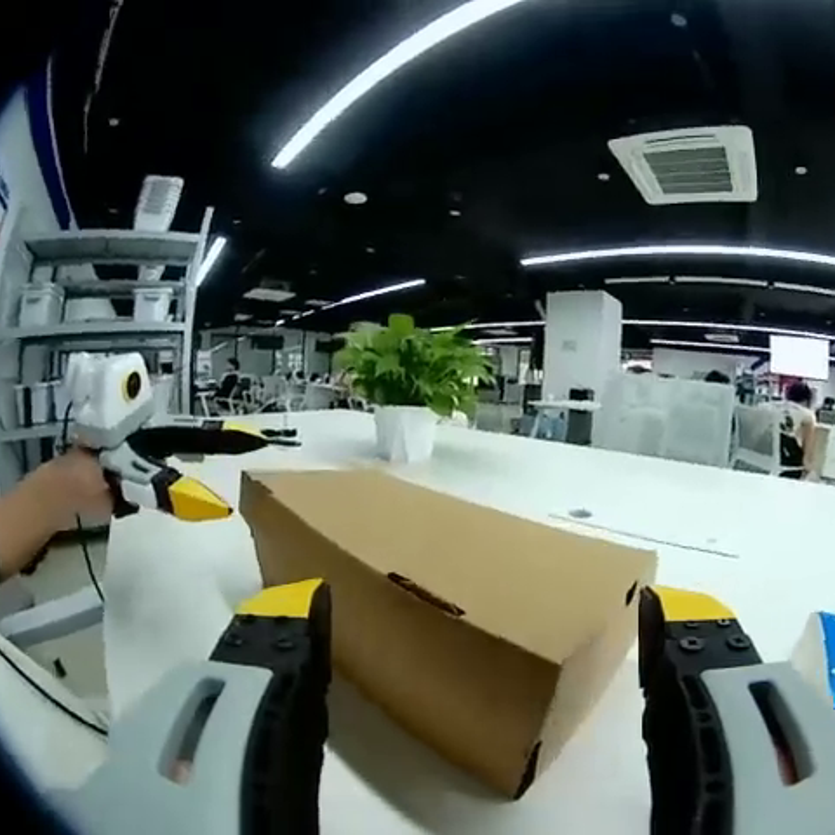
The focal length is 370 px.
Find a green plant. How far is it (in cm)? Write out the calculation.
Pixel: (402, 364)
Edge pixels: (407, 404), (420, 330)
Span in the image = √((420 − 407)² + (404 − 330)²) = 75 px
True span ≈ 16.6 cm
Depth = focal length × true span ÷ span in the image = 370 × 16.6 ÷ 75 = 81.9 cm
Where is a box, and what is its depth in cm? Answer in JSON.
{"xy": [484, 621], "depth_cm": 11.9}
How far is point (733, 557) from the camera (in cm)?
35.7
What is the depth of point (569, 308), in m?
5.200
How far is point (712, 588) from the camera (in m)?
0.296
